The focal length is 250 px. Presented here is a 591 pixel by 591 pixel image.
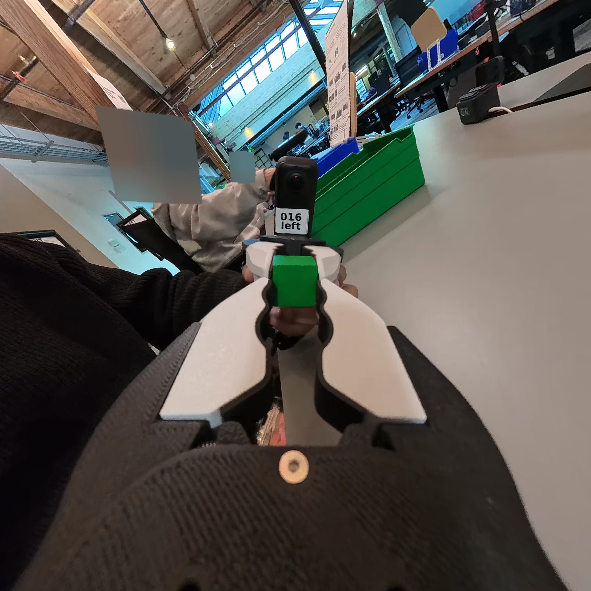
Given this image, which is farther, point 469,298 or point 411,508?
point 469,298

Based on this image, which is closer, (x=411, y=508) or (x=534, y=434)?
(x=411, y=508)

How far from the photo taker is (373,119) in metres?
4.09

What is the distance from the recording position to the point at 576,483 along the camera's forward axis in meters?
0.12

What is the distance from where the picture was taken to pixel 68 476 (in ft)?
0.67

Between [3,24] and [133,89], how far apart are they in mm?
2280

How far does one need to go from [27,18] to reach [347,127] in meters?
1.82

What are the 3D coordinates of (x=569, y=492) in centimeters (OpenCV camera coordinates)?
(12.6, 9.0, 11.4)

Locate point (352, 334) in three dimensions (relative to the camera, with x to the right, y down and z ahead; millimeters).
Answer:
(21, 14, 91)

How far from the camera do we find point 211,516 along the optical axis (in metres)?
0.04

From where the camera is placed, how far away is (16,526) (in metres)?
0.17

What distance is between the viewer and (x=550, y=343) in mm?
162

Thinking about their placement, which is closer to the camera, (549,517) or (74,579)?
(74,579)

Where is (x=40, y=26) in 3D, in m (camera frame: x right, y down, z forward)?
(-1.361, -1.437, 1.324)

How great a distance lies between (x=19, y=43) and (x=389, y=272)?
14.921ft

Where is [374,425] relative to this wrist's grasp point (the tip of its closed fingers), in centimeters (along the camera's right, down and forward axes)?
(2.0, 4.0, -8.2)

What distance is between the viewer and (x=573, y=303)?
0.559 feet

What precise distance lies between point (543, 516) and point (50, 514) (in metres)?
0.31

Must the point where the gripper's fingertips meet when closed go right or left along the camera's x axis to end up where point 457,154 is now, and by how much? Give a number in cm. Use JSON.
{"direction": "right", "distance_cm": 31.9}

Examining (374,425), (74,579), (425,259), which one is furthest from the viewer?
(425,259)

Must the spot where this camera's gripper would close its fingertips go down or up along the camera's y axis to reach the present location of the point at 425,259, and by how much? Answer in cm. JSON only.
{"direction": "up", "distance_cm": 3.8}

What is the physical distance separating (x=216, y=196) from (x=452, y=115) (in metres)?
0.79

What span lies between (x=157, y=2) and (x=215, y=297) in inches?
206.53

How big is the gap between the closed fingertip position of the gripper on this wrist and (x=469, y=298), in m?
0.17

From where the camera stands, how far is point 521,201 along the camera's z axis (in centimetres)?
27.8

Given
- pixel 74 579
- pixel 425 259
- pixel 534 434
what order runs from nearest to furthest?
pixel 74 579 → pixel 534 434 → pixel 425 259

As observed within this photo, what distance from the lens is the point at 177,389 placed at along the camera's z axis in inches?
2.74
